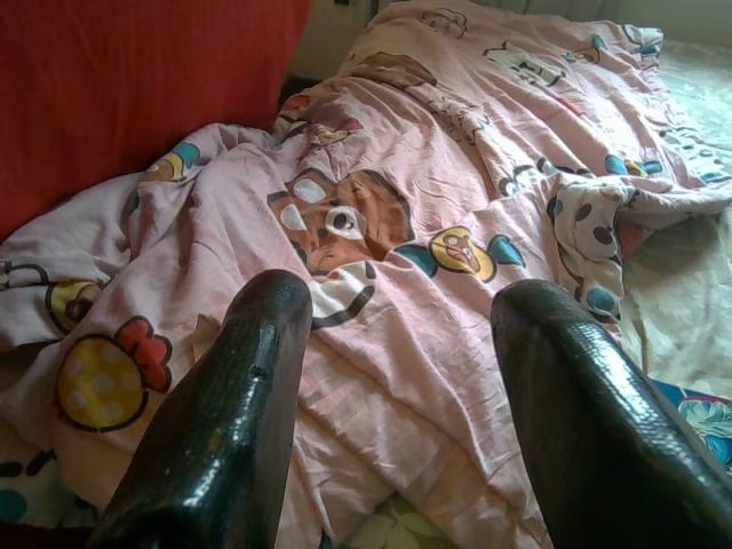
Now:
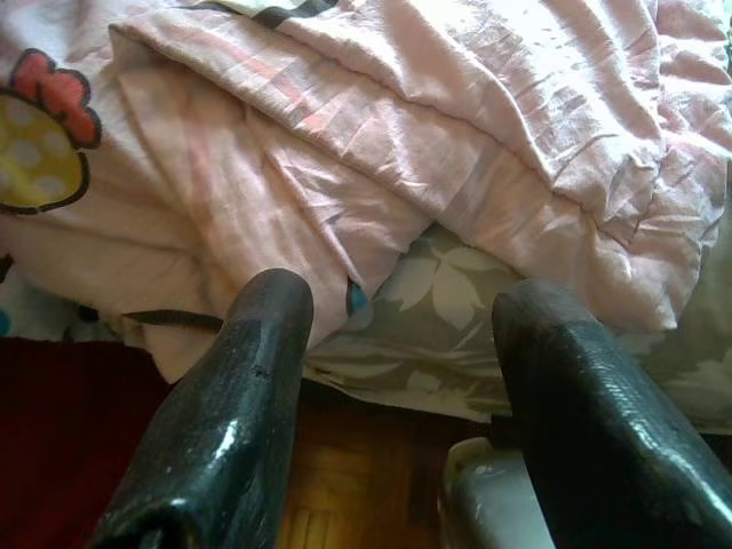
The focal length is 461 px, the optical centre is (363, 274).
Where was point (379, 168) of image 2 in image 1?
[363, 449]
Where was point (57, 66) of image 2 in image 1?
[154, 332]
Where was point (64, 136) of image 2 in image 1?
[139, 377]
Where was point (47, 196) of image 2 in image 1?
[109, 419]
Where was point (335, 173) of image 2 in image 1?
[331, 446]
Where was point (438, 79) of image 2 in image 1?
[417, 387]
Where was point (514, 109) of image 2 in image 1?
[466, 421]
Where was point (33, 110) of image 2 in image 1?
[124, 356]
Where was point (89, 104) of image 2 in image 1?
[168, 364]
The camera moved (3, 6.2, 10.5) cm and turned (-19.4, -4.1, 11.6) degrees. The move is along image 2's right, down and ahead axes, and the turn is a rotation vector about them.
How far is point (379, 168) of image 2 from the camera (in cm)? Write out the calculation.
Match in image 1: (363, 449)
Lens distortion: small
Corrected for the turn = (363, 449) rotated by (19.4, 4.1, -11.6) degrees = (413, 280)
Disparity in y = 280 - 168 = 112 px
Pixels from centre = 280 - 274 = 6 px
Depth = (focal length * move down - pixels from centre * move ahead) / disparity = (461 * 6.2 - 6 * 10.5) / 112 = (2858.2 - 63) / 112 = 2795.2 / 112 = 25.0 cm
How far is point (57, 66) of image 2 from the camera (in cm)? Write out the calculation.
Match in image 1: (154, 332)
Lens distortion: small
Corrected for the turn = (154, 332) rotated by (19.4, 4.1, -11.6) degrees = (192, 213)
Disparity in y = 213 - 66 = 147 px
Pixels from centre = 213 - 274 = -61 px
Depth = (focal length * move down - pixels from centre * move ahead) / disparity = (461 * 6.2 - (-61) * 10.5) / 147 = (2858.2 - (-640.5)) / 147 = 3498.7 / 147 = 23.8 cm
